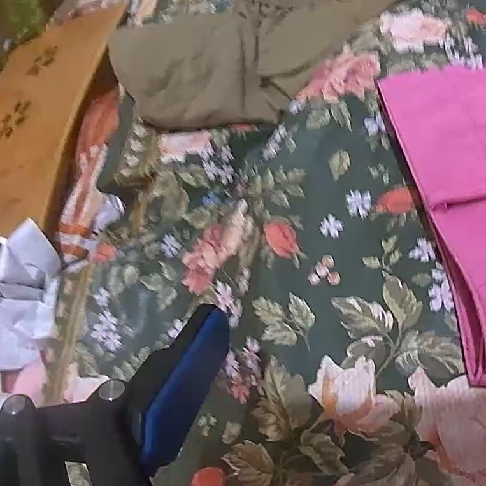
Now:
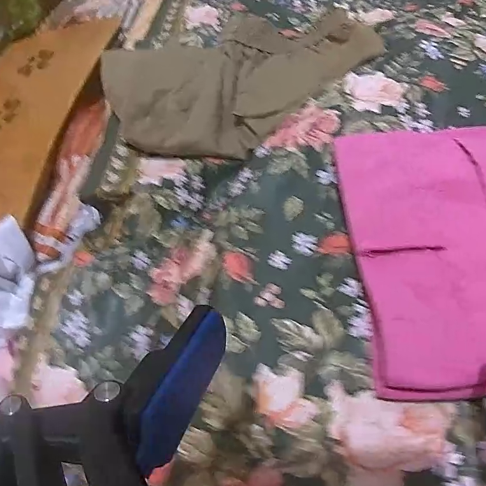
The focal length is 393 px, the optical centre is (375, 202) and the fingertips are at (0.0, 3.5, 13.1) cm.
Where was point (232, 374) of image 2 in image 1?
[286, 371]
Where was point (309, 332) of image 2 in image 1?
[378, 310]
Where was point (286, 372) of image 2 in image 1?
[355, 363]
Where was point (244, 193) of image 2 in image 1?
[281, 154]
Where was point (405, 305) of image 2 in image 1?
out of view
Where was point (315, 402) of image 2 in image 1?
[394, 397]
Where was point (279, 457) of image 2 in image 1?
[355, 471]
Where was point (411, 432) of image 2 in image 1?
out of view
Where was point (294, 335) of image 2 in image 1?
[361, 317]
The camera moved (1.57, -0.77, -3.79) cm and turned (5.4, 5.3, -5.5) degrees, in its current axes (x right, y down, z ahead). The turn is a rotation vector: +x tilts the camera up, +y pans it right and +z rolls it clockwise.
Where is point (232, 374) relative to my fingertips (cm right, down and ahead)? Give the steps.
Match in image 1: (286, 371)
Lens distortion: too large to triangulate
Depth by eye ≈ 17.3 cm
Right of the camera ≈ -7.2 cm
Down from the camera ≈ 8.6 cm
From the fingertips = (right, down, depth) - fingertips = (-7.2, 8.6, 17.3) - (0.0, 3.5, 13.1) = (-7.2, 5.1, 4.2) cm
Would closing now pinch that exact spot? no
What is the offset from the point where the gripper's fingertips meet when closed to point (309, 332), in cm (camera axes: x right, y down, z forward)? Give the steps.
Match in image 1: (378, 310)
Lens distortion: too large to triangulate
Depth by eye ≈ 19.6 cm
Right of the camera ≈ -3.4 cm
Down from the camera ≈ 6.8 cm
From the fingertips = (right, down, depth) - fingertips = (-3.4, 6.8, 19.6) - (0.0, 3.5, 13.1) = (-3.4, 3.3, 6.5) cm
Would closing now pinch that exact spot? no
